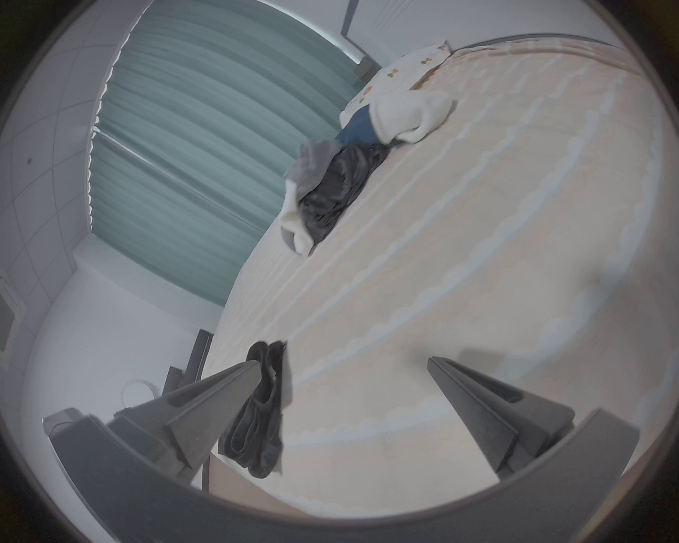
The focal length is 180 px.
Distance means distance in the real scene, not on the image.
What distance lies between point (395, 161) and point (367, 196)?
0.087 metres

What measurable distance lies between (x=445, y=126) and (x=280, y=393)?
48.5 cm

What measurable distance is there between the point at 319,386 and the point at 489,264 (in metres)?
0.201

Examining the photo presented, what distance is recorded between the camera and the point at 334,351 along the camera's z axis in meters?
0.195

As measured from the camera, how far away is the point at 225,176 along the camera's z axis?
54.36 inches

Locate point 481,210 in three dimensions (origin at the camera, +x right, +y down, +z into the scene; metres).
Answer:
(0.123, -0.053, 0.130)

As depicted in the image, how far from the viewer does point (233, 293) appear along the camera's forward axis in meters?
1.257

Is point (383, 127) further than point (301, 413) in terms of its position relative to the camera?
Yes

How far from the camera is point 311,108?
3.672 feet

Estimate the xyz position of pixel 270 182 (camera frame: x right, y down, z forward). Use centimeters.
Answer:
(-61.8, -80.2, 149.1)

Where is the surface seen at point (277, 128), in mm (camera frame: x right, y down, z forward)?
(-490, -1143, 1190)

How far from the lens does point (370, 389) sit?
13.8 cm

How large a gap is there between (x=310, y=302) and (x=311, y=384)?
126mm

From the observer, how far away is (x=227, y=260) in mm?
2014

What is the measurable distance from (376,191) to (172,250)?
2599mm

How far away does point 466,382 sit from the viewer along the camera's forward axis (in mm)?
61

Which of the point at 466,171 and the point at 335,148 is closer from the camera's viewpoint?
the point at 466,171

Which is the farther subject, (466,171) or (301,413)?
(301,413)

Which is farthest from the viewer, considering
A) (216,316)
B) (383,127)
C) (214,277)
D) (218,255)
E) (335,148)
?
(216,316)

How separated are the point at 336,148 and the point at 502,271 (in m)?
0.367

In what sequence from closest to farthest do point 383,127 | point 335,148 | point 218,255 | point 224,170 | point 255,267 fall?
1. point 383,127
2. point 335,148
3. point 255,267
4. point 224,170
5. point 218,255

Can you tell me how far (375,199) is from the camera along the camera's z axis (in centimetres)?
28.7

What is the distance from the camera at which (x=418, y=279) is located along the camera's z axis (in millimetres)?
155
